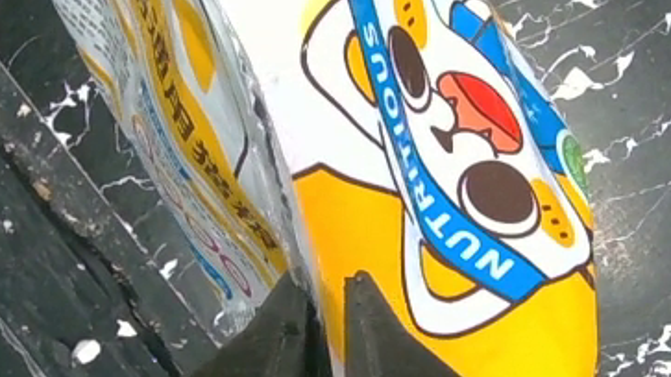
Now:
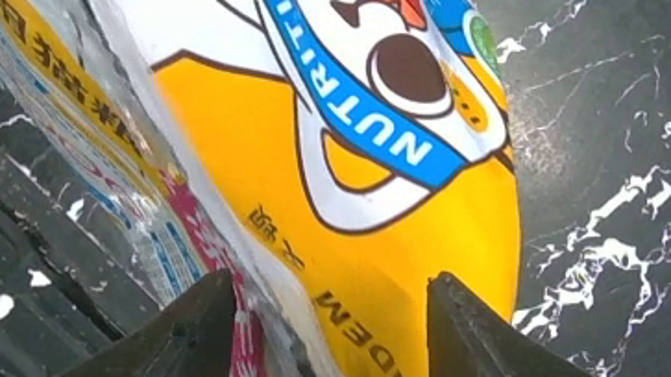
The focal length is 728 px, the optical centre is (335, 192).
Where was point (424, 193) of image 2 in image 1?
[505, 305]
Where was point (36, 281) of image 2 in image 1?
[122, 331]
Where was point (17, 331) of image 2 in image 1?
[99, 376]
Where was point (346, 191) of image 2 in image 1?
[435, 298]
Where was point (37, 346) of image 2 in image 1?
out of view
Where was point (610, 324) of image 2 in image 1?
out of view
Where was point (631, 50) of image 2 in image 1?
out of view
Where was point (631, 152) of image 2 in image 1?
out of view
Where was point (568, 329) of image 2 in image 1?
out of view
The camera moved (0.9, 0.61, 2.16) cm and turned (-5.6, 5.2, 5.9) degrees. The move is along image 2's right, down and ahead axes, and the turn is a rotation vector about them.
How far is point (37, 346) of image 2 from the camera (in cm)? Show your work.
Same point in image 1: out of view, so can't triangulate
Estimated depth ≈ 41.7 cm
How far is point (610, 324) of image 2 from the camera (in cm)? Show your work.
Same point in image 1: out of view, so can't triangulate
Estimated depth ≈ 41.5 cm
